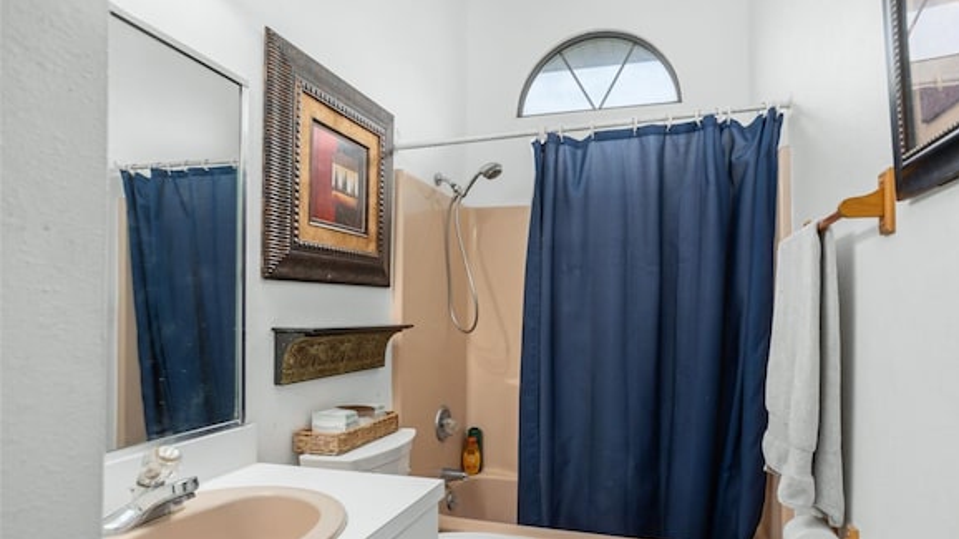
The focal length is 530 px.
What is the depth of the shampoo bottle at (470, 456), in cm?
262.1
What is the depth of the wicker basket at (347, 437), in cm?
144.1
